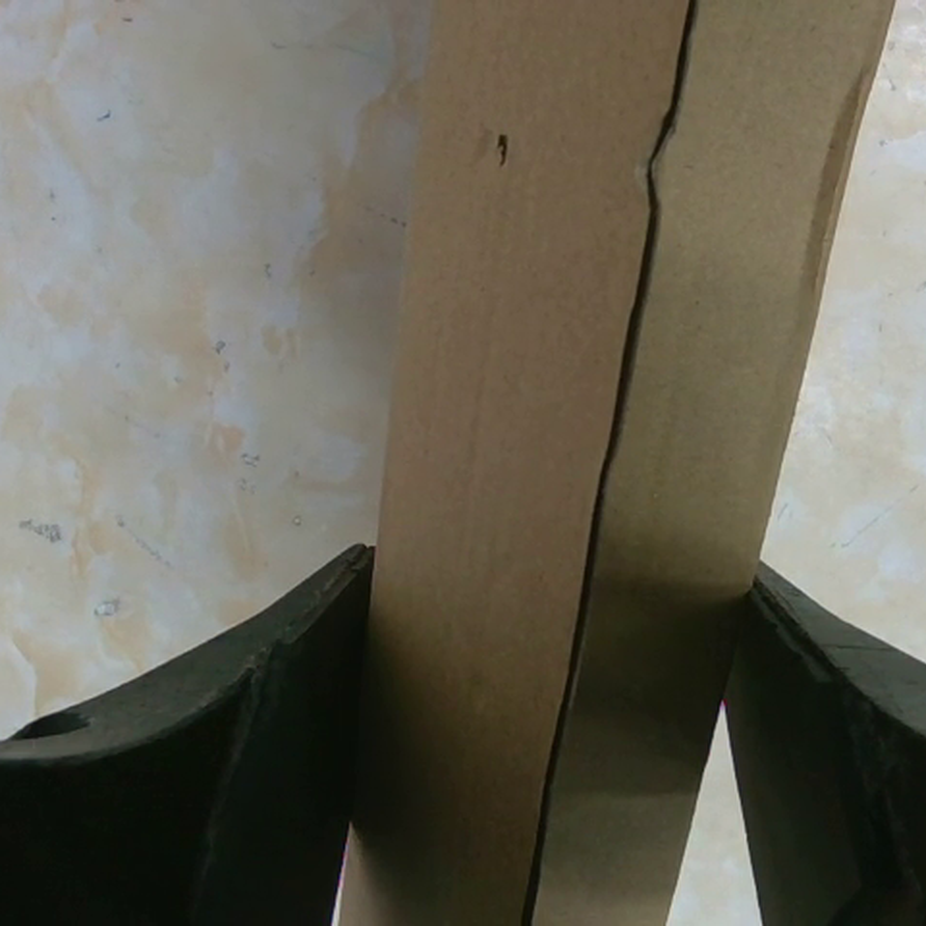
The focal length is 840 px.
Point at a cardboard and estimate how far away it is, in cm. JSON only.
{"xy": [639, 126], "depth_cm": 9.2}
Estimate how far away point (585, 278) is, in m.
0.094
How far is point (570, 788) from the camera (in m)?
0.111
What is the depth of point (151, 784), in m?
0.064
